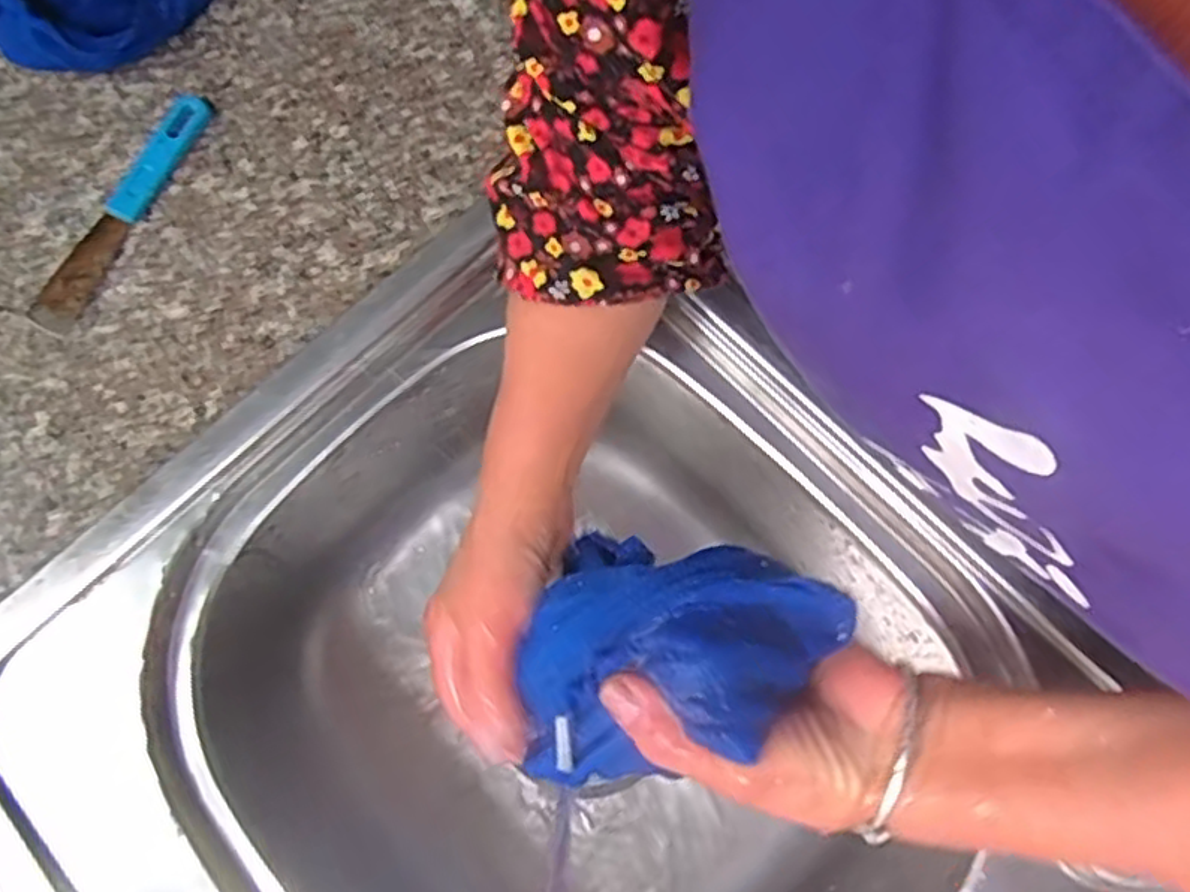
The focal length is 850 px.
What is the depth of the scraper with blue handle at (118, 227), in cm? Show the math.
Opposite edges: (206, 99), (44, 328)
Actual size ≈ 13.9 cm
Size in the image = sqrt((206 - 44)^2 + (328 - 99)^2) = 281 px
Depth = focal length * actual size / size in the image = 850 * 13.9 / 281 = 42.0 cm
